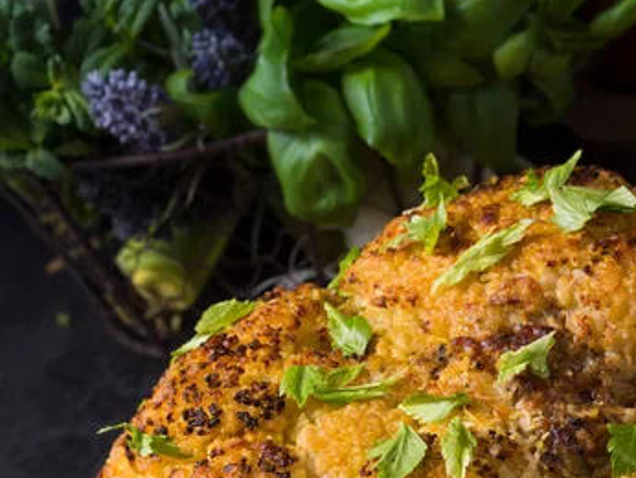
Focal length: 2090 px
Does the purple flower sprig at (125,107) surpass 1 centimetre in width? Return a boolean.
true

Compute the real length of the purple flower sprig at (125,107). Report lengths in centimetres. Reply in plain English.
The object referred to as the purple flower sprig at (125,107) is roughly 3.5 centimetres long.

